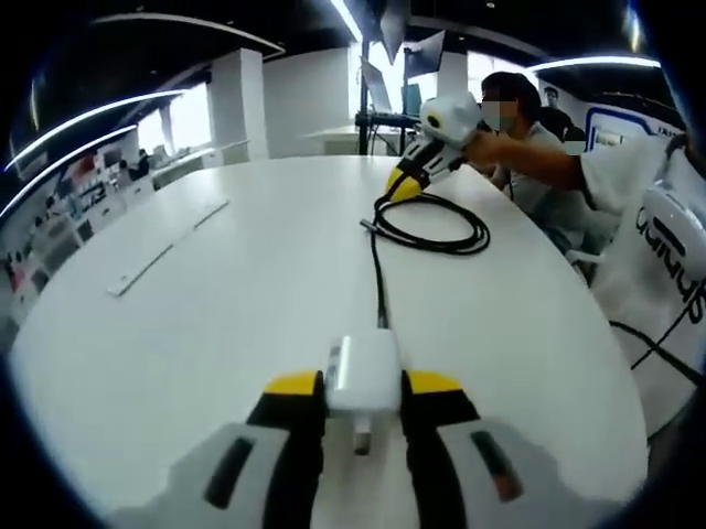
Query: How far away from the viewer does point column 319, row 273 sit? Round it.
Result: Maybe 22 cm.
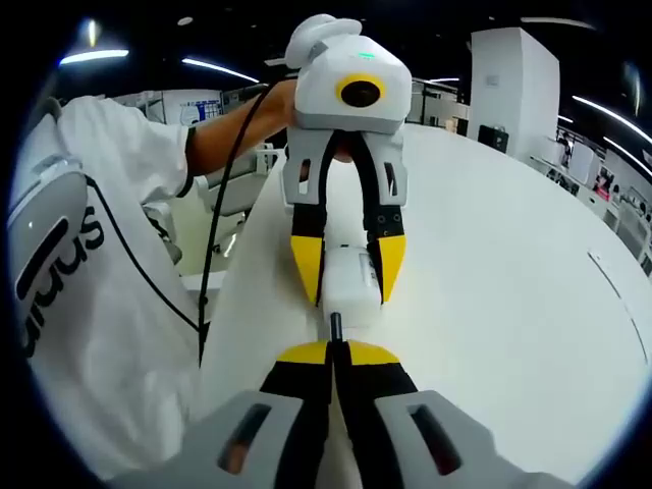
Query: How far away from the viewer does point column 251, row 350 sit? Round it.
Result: Maybe 13 cm.
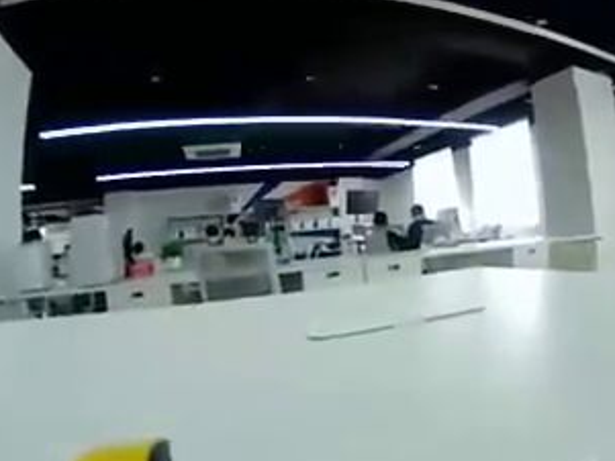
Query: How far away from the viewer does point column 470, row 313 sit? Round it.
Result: Maybe 65 cm.
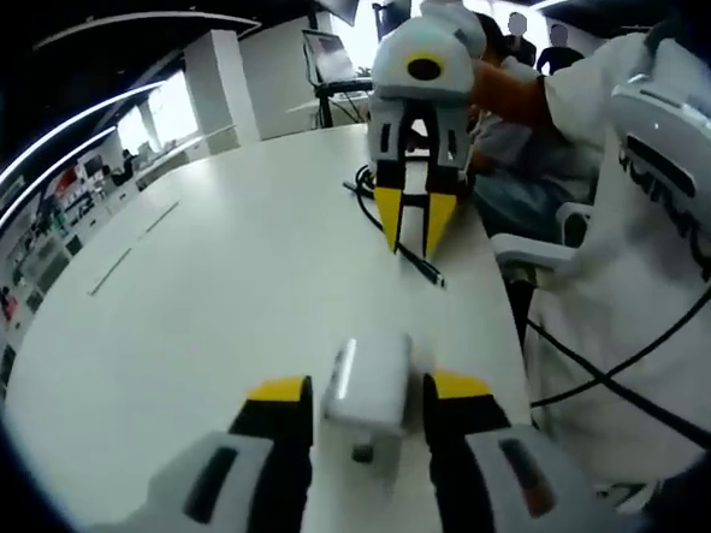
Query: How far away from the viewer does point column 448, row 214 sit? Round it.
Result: Maybe 17 cm.
